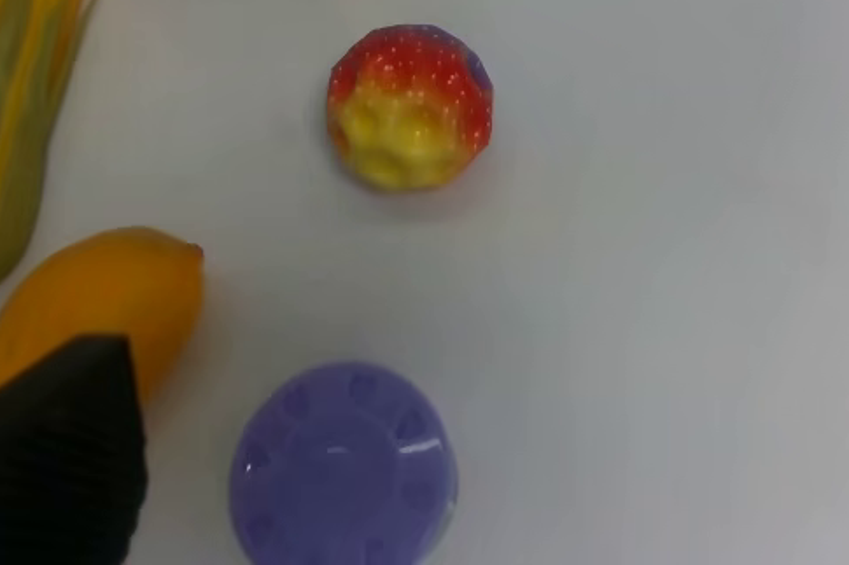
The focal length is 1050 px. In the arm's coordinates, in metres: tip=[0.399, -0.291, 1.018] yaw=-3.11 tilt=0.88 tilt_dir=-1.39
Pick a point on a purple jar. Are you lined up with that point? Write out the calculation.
Purple jar: at (343, 467)
Spot straight below the gripper: below the image
Error right in the image ≈ -0.099 m
Error up in the image ≈ 0.036 m
Image right, in the arm's axes = (cos(yaw), sin(yaw)) = (cos(-3.11), sin(-3.11)) = (-1.000, -0.032)
Image up, in the arm's axes = (-sin(yaw), cos(yaw)) = (0.032, -1.000)
Move = error right × image right + error up × image up = -0.099 × (-1.000, -0.032) + 0.036 × (0.032, -1.000) = (0.100, -0.033) m
Goal = tip + move = (0.399, -0.291) + (0.100, -0.033) = (0.499, -0.324) m
Length of the move = √(0.100² + (-0.033)²) = 0.105 m
Lined up (within 0.02 m)? 0.105 ≥ 0.02, so no
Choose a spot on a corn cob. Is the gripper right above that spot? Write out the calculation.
Corn cob: at (16, 93)
Spot straight below the gripper: below the image
Error right in the image ≈ -0.249 m
Error up in the image ≈ 0.192 m
Image right, in the arm's axes = (cos(yaw), sin(yaw)) = (cos(-3.11), sin(-3.11)) = (-1.000, -0.032)
Image up, in the arm's axes = (-sin(yaw), cos(yaw)) = (0.032, -1.000)
Move = error right × image right + error up × image up = -0.249 × (-1.000, -0.032) + 0.192 × (0.032, -1.000) = (0.255, -0.184) m
Goal = tip + move = (0.399, -0.291) + (0.255, -0.184) = (0.654, -0.475) m
Length of the move = √(0.255² + (-0.184)²) = 0.314 m
Lined up (within 0.02 m)? 0.314 ≥ 0.02, so no
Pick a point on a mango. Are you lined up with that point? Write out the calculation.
Mango: at (84, 294)
Spot straight below the gripper: below the image
Error right in the image ≈ -0.196 m
Error up in the image ≈ 0.099 m
Image right, in the arm's axes = (cos(yaw), sin(yaw)) = (cos(-3.11), sin(-3.11)) = (-1.000, -0.032)
Image up, in the arm's axes = (-sin(yaw), cos(yaw)) = (0.032, -1.000)
Move = error right × image right + error up × image up = -0.196 × (-1.000, -0.032) + 0.099 × (0.032, -1.000) = (0.199, -0.093) m
Goal = tip + move = (0.399, -0.291) + (0.199, -0.093) = (0.598, -0.384) m
Length of the move = √(0.199² + (-0.093)²) = 0.220 m
Lined up (within 0.02 m)? 0.220 ≥ 0.02, so no
